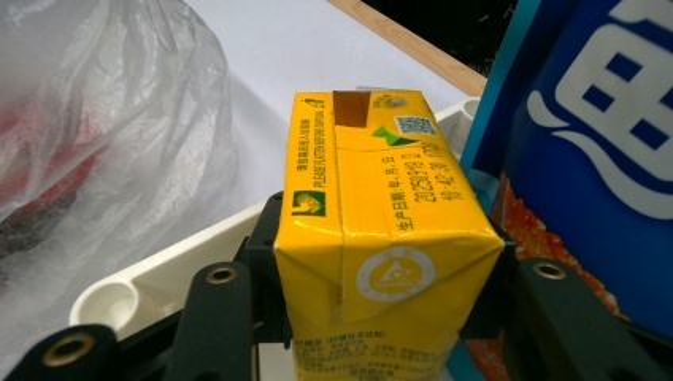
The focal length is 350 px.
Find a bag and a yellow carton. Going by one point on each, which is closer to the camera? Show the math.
Bag: pixel (119, 164), depth ≈ 13.6 cm
Yellow carton: pixel (389, 243), depth ≈ 6.5 cm
Comparison: 6.5 < 13.6
Answer: yellow carton
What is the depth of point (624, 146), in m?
0.07
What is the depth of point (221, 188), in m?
0.20
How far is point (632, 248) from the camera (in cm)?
7.9
